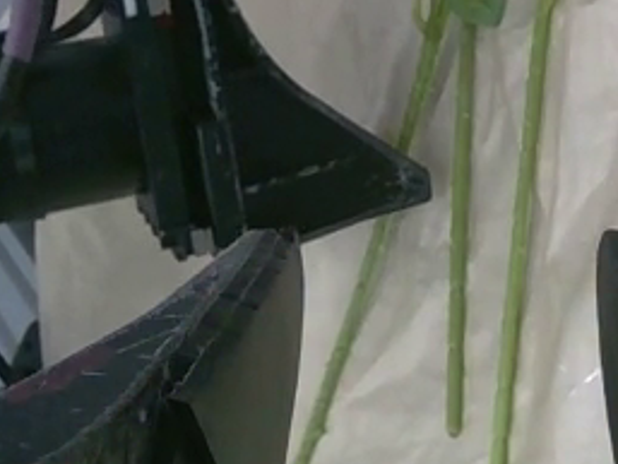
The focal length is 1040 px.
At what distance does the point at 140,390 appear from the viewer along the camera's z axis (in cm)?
9.2

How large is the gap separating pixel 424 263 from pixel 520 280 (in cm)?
5.2

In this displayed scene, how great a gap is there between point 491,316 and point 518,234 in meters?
0.032

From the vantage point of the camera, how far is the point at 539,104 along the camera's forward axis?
367mm

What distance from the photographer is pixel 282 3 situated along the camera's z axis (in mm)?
504

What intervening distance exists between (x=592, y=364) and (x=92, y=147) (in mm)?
167

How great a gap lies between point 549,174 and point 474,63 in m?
0.062

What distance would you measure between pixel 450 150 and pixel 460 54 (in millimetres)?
38

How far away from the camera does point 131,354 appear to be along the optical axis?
101mm

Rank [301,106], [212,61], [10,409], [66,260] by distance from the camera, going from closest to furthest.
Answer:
[10,409]
[212,61]
[301,106]
[66,260]

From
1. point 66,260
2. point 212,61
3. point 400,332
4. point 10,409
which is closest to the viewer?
point 10,409

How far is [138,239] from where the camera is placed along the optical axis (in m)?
0.535

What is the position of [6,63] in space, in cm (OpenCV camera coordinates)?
(-8.7, -5.0, 31.6)

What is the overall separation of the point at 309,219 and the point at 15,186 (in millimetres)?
96

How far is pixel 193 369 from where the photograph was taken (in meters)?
0.098

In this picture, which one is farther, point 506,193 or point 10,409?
point 506,193

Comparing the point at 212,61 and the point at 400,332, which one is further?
the point at 400,332

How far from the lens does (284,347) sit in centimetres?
13.6

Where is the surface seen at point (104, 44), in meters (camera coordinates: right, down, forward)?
(-0.064, -0.060, 0.338)

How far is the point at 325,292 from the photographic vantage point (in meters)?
0.445

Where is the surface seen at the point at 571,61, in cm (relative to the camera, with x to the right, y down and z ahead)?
(9.0, -5.8, 34.4)

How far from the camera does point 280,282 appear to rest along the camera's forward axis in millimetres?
130

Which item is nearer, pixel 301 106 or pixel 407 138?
pixel 301 106
